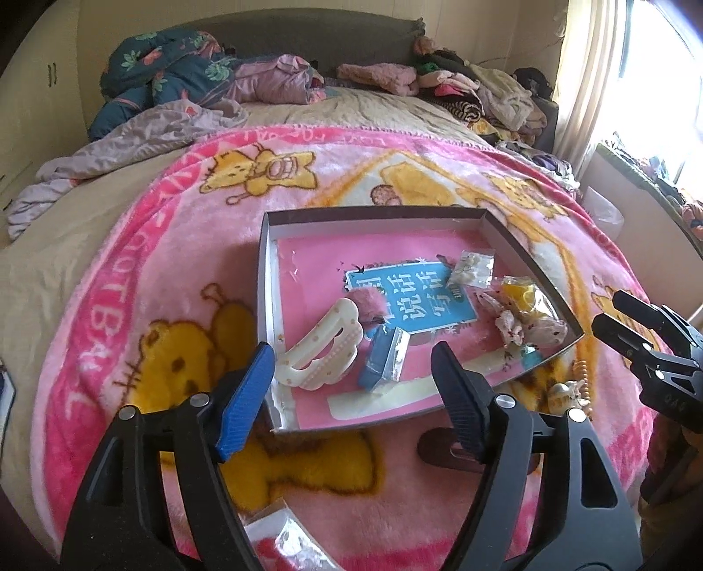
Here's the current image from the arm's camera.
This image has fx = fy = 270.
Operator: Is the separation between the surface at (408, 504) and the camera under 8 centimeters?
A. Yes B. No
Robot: B
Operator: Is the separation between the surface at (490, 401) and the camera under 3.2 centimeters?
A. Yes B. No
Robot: B
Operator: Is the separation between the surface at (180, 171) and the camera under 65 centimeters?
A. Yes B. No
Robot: A
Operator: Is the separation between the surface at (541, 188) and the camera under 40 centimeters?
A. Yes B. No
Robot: B
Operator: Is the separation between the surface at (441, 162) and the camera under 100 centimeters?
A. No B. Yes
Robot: B
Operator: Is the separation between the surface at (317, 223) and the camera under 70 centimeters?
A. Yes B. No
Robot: A
